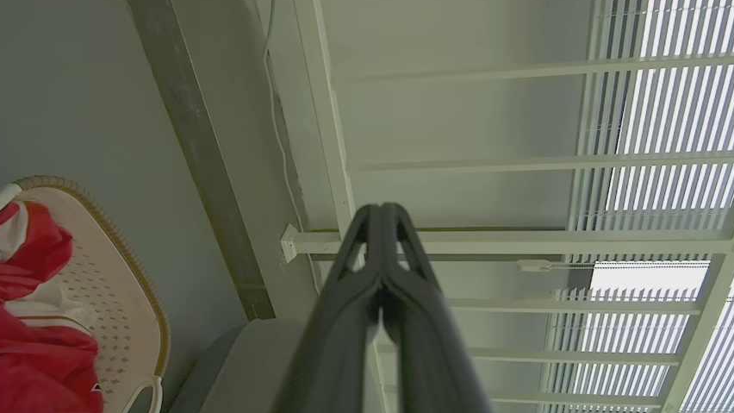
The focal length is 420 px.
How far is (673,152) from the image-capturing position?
80.5 cm

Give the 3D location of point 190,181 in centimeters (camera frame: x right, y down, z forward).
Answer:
(-33.0, -4.8, 78.1)

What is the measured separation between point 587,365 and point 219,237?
1.016 meters

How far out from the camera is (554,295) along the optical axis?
1.091 metres

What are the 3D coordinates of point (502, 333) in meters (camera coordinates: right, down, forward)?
(0.374, 0.349, 1.168)

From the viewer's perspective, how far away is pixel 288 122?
3.552 feet

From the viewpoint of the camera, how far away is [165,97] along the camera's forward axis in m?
0.699

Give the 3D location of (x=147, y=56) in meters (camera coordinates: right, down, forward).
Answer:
(-0.354, -0.243, 0.662)

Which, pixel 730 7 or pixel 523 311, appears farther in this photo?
pixel 523 311

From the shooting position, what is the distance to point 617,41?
76.2 centimetres

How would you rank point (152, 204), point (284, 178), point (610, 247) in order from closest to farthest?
point (152, 204) < point (610, 247) < point (284, 178)

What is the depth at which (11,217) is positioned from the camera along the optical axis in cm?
37.0

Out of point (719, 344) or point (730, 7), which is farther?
point (719, 344)

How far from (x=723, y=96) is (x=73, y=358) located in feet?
3.532

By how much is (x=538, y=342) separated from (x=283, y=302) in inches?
27.79

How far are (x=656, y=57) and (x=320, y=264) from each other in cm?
98.1

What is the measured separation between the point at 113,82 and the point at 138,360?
1.284 ft

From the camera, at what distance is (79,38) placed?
1.762 feet

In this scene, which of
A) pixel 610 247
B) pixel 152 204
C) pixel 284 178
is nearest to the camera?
pixel 152 204

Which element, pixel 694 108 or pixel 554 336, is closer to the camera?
pixel 694 108

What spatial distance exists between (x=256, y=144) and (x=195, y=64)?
0.241 meters

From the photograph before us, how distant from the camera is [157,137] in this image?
687 millimetres

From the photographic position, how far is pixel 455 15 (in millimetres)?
908
